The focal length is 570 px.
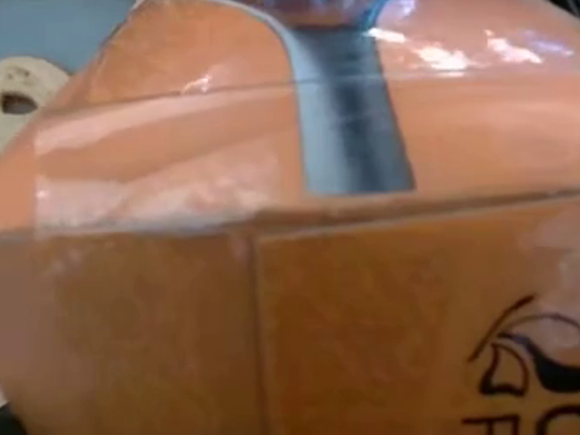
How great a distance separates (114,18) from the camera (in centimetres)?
52.1

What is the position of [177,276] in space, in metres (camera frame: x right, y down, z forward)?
(-0.010, 0.005, 0.049)

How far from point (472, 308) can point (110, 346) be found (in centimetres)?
3.3

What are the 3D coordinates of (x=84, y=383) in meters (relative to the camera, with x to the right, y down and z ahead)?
(-0.019, 0.016, 0.053)

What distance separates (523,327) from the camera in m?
0.05

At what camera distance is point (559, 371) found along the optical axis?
53mm

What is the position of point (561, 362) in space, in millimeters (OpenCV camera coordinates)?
(25, 13, 52)

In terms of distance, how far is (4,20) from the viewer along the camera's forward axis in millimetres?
514

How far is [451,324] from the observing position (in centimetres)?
5.1

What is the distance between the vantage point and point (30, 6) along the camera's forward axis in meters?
0.52

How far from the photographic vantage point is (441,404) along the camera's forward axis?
0.05m

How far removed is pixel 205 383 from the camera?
5.3cm

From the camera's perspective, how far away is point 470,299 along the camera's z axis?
0.166 feet
